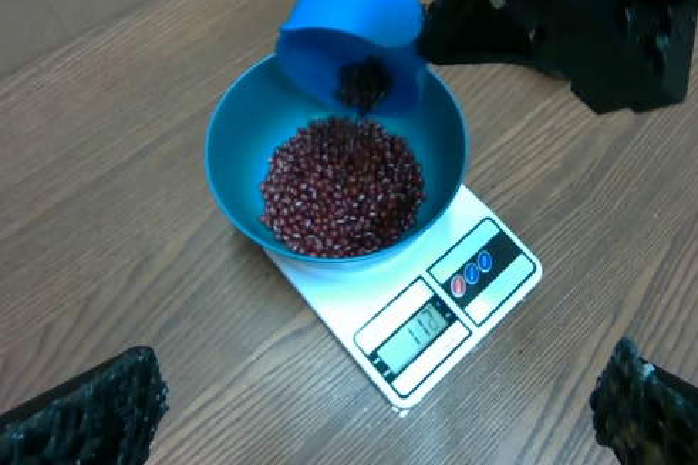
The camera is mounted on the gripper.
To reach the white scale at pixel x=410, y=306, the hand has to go right.
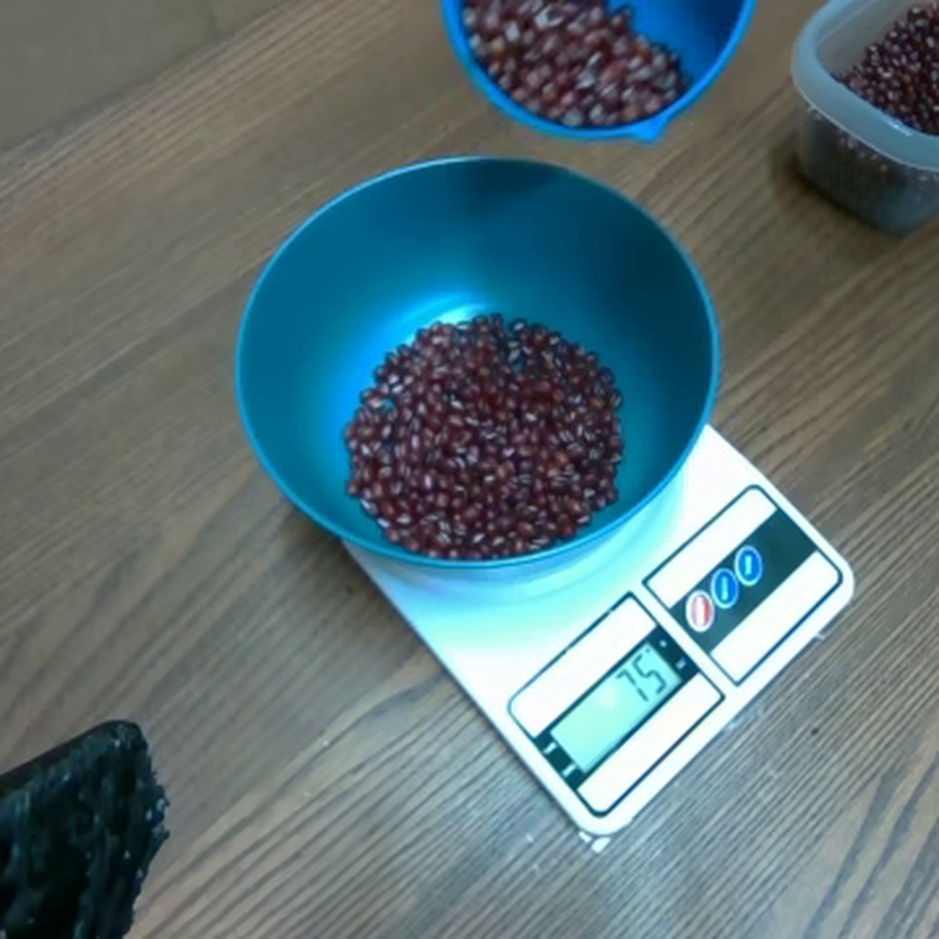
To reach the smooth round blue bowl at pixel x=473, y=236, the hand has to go left.
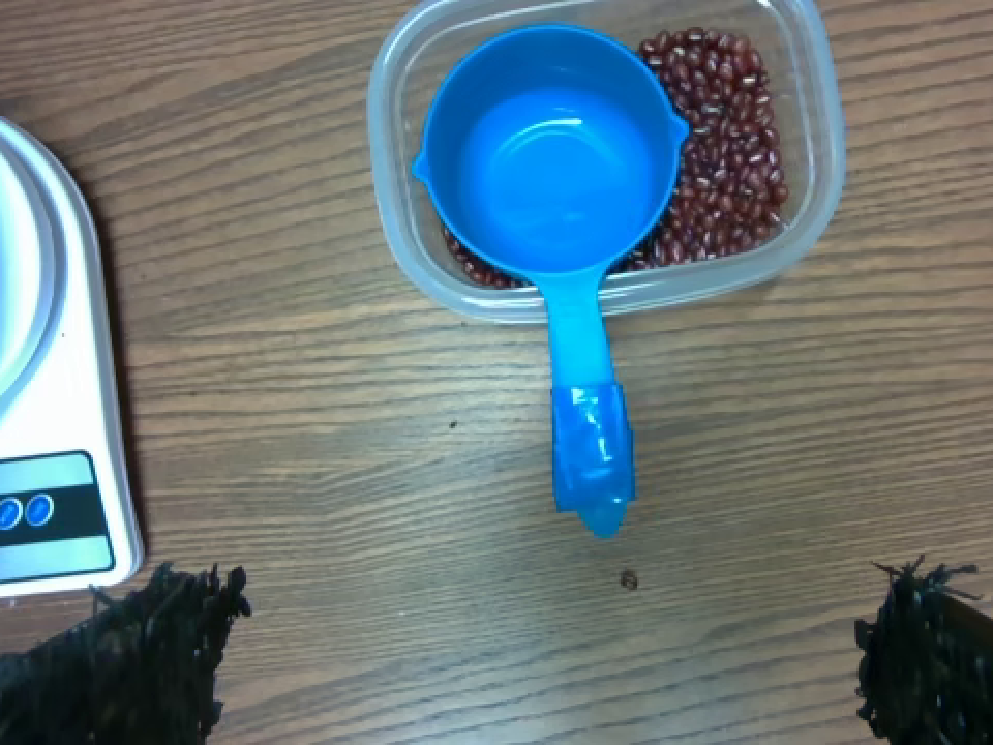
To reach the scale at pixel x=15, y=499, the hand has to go left.
